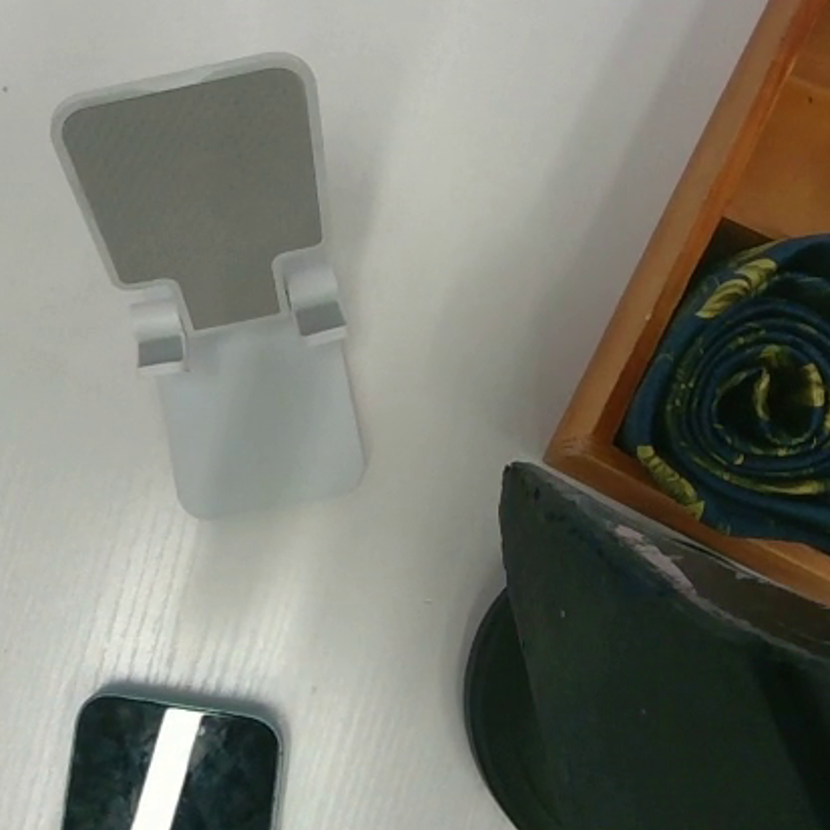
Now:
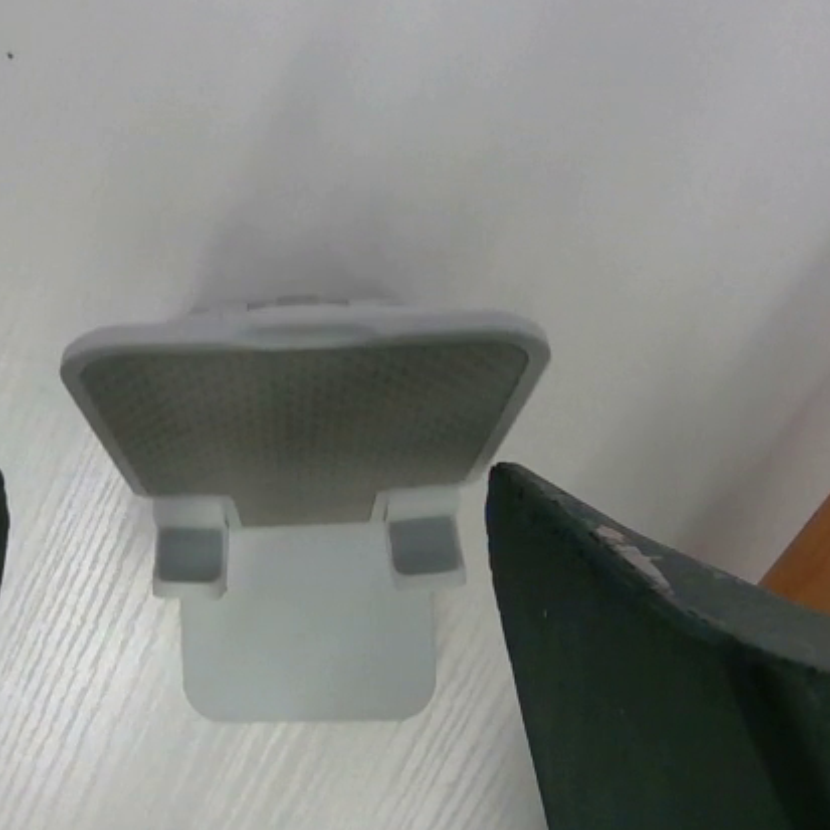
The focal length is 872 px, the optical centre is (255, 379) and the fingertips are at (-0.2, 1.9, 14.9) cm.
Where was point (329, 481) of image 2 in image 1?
[235, 246]
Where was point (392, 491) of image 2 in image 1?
[281, 257]
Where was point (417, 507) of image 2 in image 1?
[304, 282]
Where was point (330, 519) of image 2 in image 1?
[255, 310]
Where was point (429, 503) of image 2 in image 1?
[311, 276]
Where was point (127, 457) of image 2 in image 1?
[102, 235]
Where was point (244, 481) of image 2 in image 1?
[179, 259]
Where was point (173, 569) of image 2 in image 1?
[150, 359]
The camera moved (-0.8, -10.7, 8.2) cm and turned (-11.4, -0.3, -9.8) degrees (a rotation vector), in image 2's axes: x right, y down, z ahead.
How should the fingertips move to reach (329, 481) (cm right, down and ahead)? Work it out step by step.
In image 1: (235, 246)
Lens distortion: small
Without the rotation = (235, 246) rotated by (11.4, 0.3, 9.8) degrees = (278, 60)
Disparity in y = 60 − 481 = -421 px
Pixels from centre = 60 − 379 = -319 px
Depth = (focal length × move down − pixels from centre × move ahead) / disparity = (872 × (-10.7) − (-319) × 8.2) / (-421) = (-9330.4 − (-2615.8)) / (-421) = -6714.6 / (-421) = 15.9 cm
Right of the camera = (x − centre x) × depth / focal length = (329 − 255) × 15.9 / 872 = 1.3 cm
Down from the camera = (y − centre y) × depth / focal length = (481 − 379) × 15.9 / 872 = 1.9 cm
From the fingertips = (right, down, depth) − fingertips = (1.3, 1.9, 15.9) − (-0.2, 1.9, 14.9) = (1.5, 0.0, 1.0) cm
Would closing now pinch that exact spot? maybe
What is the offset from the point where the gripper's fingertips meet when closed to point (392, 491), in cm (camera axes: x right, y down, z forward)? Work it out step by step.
In image 1: (281, 257)
Lens distortion: small
Without the rotation = (281, 257) rotated by (11.4, 0.3, 9.8) degrees = (324, 80)
Disparity in y = 80 − 491 = -411 px
Pixels from centre = 80 − 379 = -299 px
Depth = (focal length × move down − pixels from centre × move ahead) / disparity = (872 × (-10.7) − (-299) × 8.2) / (-411) = (-9330.4 − (-2451.8)) / (-411) = -6878.6 / (-411) = 16.7 cm
Right of the camera = (x − centre x) × depth / focal length = (392 − 255) × 16.7 / 872 = 2.6 cm
Down from the camera = (y − centre y) × depth / focal length = (491 − 379) × 16.7 / 872 = 2.1 cm
From the fingertips = (right, down, depth) − fingertips = (2.6, 2.1, 16.7) − (-0.2, 1.9, 14.9) = (2.8, 0.2, 1.8) cm
Would closing now pinch that exact spot? maybe
